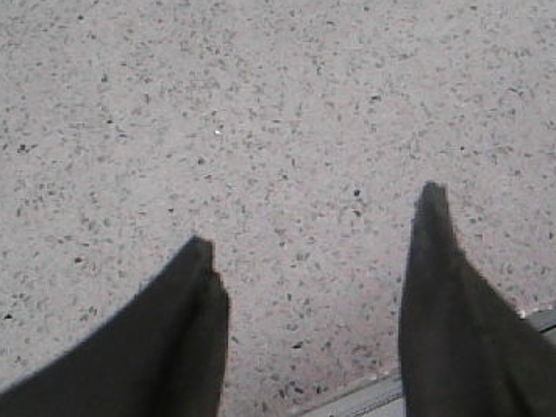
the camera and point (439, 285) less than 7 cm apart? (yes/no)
No.
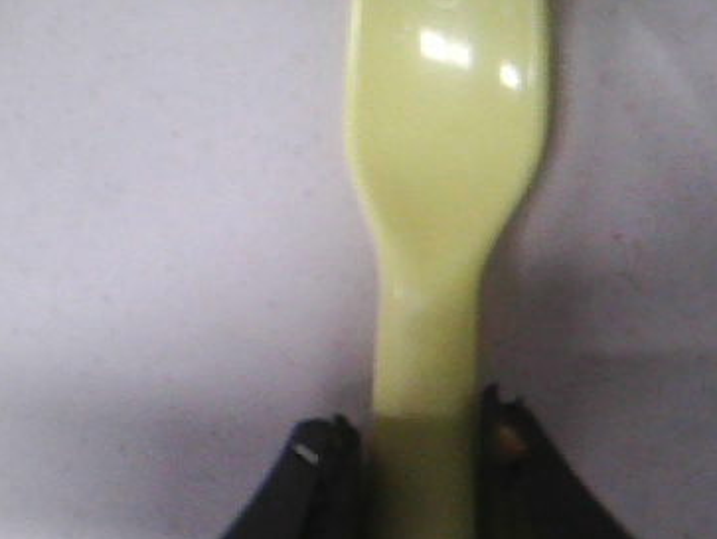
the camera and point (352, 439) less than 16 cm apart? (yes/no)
Yes.
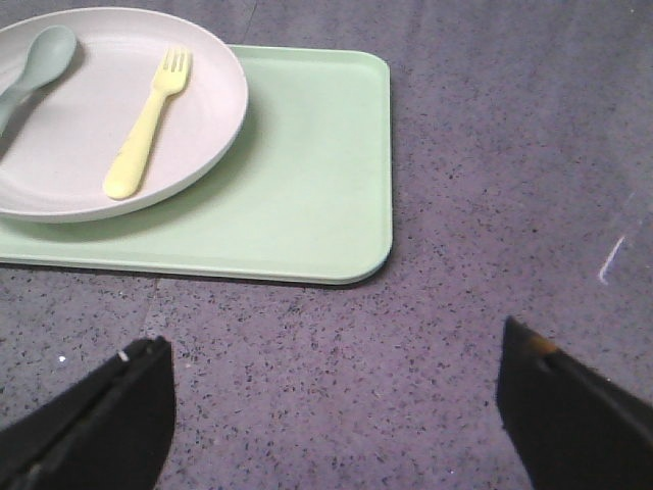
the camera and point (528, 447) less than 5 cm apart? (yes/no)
No.
